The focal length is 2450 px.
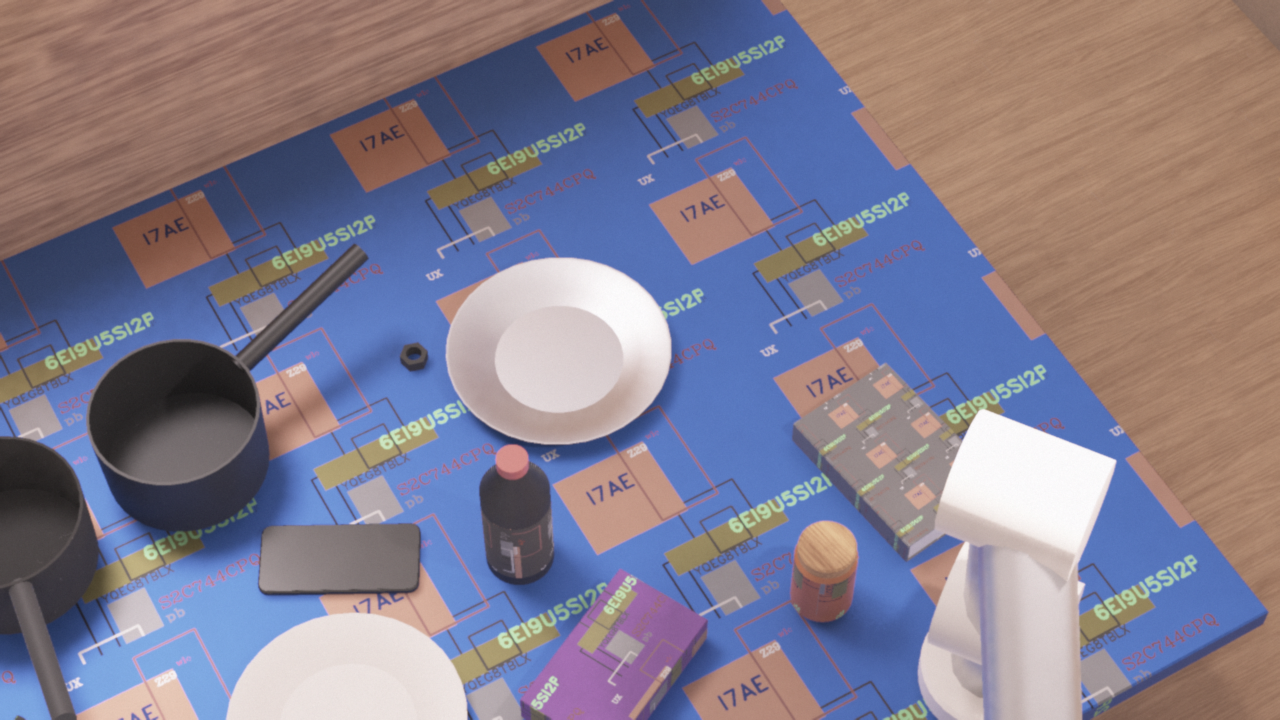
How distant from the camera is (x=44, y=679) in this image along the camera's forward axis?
221.2cm

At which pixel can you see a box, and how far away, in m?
[617,657], 2.311 m

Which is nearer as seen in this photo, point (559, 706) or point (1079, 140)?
point (559, 706)

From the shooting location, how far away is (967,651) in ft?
7.236

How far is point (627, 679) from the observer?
7.540 feet

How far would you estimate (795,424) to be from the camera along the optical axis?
246.3cm

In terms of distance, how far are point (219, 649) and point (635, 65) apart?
83.7 centimetres

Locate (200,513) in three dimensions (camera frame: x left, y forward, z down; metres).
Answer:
(0.432, 2.406, 0.151)

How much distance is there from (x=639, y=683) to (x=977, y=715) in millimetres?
317

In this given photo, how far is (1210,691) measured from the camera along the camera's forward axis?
305.1 centimetres

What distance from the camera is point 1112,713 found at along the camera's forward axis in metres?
3.034

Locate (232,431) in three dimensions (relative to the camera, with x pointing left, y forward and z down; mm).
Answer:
(415, 2491, 73)

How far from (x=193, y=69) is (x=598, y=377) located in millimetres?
530

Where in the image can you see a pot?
(193, 419)

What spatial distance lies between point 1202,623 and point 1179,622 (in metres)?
0.022

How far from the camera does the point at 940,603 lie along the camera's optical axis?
2.193m

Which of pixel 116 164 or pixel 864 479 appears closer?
pixel 864 479

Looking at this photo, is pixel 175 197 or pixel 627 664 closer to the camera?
pixel 627 664

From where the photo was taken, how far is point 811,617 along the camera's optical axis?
7.756 feet
